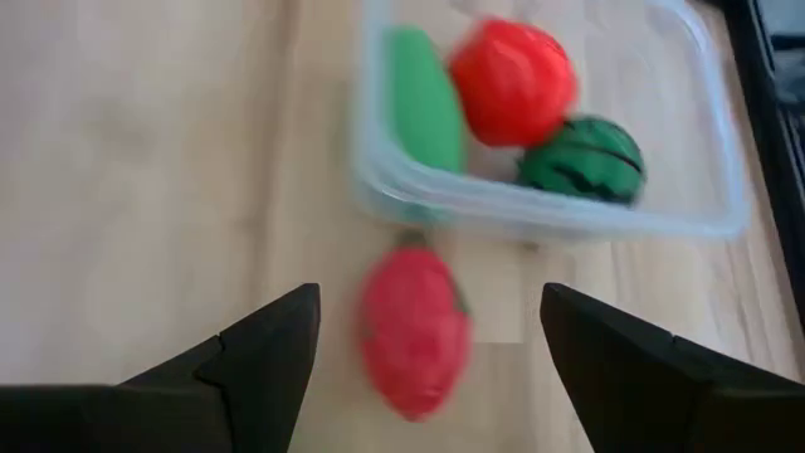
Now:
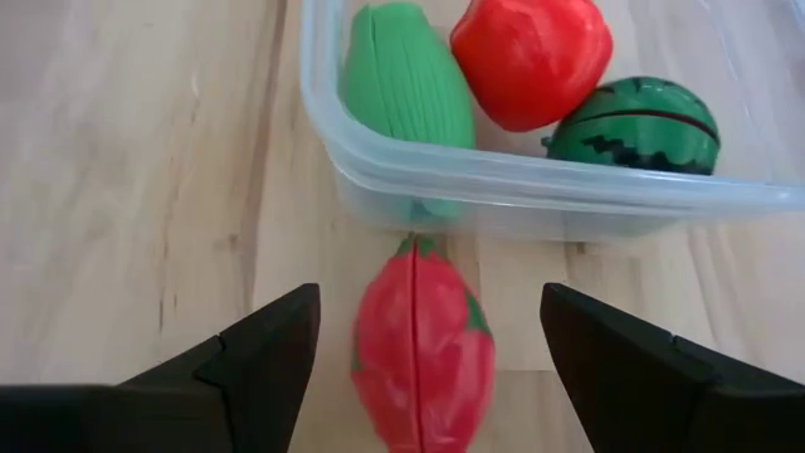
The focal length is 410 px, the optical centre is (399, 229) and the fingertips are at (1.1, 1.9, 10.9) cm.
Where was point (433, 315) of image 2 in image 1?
[426, 299]
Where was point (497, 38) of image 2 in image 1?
[490, 76]
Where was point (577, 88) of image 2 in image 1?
[547, 120]
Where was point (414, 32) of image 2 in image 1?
[423, 57]
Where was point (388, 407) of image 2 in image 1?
[387, 368]
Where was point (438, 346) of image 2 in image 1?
[429, 324]
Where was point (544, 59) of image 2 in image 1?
[524, 97]
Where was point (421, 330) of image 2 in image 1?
[416, 311]
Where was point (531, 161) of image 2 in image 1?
[517, 188]
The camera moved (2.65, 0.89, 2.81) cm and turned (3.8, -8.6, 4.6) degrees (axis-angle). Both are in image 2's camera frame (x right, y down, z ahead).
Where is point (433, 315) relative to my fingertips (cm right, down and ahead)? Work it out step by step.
Match in image 1: (426, 299)
Lens distortion: small
Without the rotation = (426, 299) rotated by (-3.8, 8.6, -4.6) degrees = (497, 324)
Parallax in x = 497 - 433 = 64 px
Pixels from centre = 497 - 399 = 98 px
Depth = (focal length · move right - pixels from centre · move ahead) / parallax = (410 · 2.65 - 98 · 2.81) / 64 = (1086.5 - 275.38) / 64 = 811.12 / 64 = 12.7 cm
Right of the camera = (x - centre x) · depth / focal length = (433 - 399) · 12.7 / 410 = 1.1 cm
Down from the camera = (y - centre y) · depth / focal length = (315 - 229) · 12.7 / 410 = 2.7 cm
Offset = (right, down, depth) - fingertips = (1.1, 2.7, 12.7) - (1.1, 1.9, 10.9) = (0.0, 0.8, 1.8) cm
Between the fingers? maybe
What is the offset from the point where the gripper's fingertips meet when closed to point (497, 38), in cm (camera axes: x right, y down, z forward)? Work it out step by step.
Match in image 1: (490, 76)
Lens distortion: small
Without the rotation = (490, 76) rotated by (-3.8, 8.6, -4.6) degrees = (542, 91)
Parallax in y = 91 - 38 = 53 px
Pixels from centre = 91 - 229 = -138 px
Depth = (focal length · move down - pixels from centre · move ahead) / parallax = (410 · 0.89 - (-138) · 2.81) / 53 = (364.9 - (-387.78)) / 53 = 752.68 / 53 = 14.2 cm
Right of the camera = (x - centre x) · depth / focal length = (497 - 399) · 14.2 / 410 = 3.4 cm
Down from the camera = (y - centre y) · depth / focal length = (38 - 229) · 14.2 / 410 = -6.6 cm
Offset = (right, down, depth) - fingertips = (3.4, -6.6, 14.2) - (1.1, 1.9, 10.9) = (2.3, -8.5, 3.3) cm
Between the fingers? no
